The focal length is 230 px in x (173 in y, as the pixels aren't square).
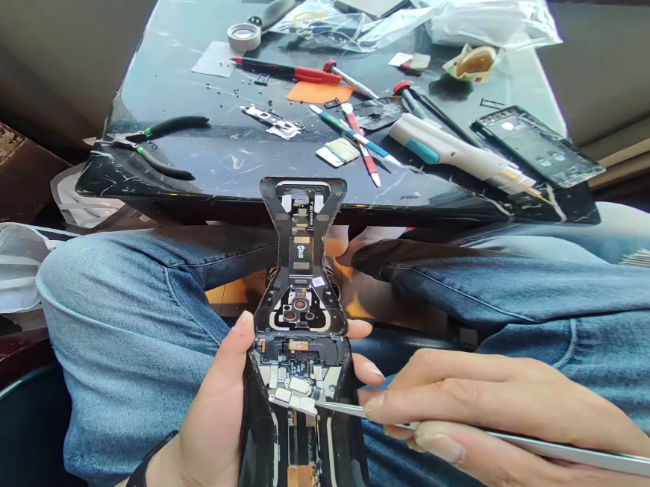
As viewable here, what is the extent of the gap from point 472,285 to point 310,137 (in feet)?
0.986

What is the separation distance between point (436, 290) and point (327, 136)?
29.7 centimetres

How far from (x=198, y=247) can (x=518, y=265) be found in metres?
0.399

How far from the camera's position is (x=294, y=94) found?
0.957 feet

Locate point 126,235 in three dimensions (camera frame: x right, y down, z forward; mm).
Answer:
(-244, -12, 243)

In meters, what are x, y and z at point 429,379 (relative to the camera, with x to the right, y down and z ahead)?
(0.055, 0.098, 0.143)

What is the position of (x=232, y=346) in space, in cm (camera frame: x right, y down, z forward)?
(-6.4, 9.5, 15.2)

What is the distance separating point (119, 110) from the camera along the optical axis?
23.4cm

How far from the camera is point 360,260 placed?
48.1 cm

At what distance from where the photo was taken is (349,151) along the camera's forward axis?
276 mm

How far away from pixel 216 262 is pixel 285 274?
189mm

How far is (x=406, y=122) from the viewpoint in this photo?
0.911ft

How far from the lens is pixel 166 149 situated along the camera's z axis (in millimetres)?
233

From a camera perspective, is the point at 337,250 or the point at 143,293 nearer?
the point at 143,293

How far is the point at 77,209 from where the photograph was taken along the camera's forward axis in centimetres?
60.4

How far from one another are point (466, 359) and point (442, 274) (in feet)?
0.724

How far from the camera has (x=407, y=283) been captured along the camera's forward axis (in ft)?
1.320

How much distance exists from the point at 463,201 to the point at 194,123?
0.330 m

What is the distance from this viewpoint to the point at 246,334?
6.23 inches
